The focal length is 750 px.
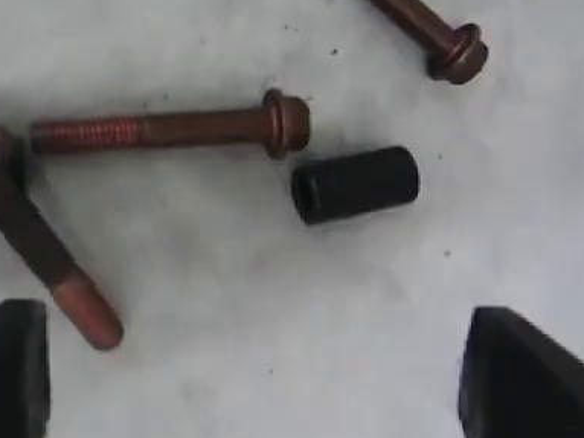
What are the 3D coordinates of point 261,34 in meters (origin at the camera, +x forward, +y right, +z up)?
(0.219, -0.009, 0.055)

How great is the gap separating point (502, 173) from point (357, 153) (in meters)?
0.056

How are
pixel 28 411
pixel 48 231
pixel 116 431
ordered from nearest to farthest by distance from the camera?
pixel 28 411
pixel 48 231
pixel 116 431

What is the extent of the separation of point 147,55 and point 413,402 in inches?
5.64

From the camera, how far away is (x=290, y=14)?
222mm

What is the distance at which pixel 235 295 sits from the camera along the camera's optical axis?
0.228 metres

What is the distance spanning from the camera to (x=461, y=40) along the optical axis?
0.233 meters

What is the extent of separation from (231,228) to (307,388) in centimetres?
5.8

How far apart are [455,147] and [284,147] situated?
68mm

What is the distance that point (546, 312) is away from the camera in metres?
0.277

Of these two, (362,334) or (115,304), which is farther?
(362,334)

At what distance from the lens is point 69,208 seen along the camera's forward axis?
204mm

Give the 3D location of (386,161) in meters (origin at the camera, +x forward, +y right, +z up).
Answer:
(0.226, 0.028, 0.017)

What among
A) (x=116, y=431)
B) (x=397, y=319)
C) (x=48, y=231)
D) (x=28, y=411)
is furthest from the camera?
(x=397, y=319)

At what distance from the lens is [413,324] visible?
0.255 metres

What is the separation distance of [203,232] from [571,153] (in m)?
0.136

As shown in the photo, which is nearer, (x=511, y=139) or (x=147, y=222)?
(x=147, y=222)

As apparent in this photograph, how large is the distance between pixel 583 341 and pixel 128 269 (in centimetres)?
17.0

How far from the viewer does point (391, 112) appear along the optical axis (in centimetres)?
24.0

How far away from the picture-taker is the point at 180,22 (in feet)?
0.684

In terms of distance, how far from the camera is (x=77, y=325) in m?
0.204

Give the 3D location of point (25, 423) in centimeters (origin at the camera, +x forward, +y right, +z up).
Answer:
(10.8, -3.8, -2.9)
